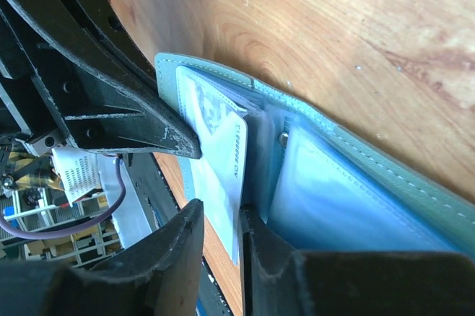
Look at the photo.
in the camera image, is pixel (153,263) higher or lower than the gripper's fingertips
In the camera image, pixel (153,263) appears lower than the gripper's fingertips.

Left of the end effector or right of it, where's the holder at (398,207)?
Right, as far as I can tell.

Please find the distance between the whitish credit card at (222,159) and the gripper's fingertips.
Around 2.4 centimeters, I'd say.

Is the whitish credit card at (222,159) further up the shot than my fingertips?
Yes.

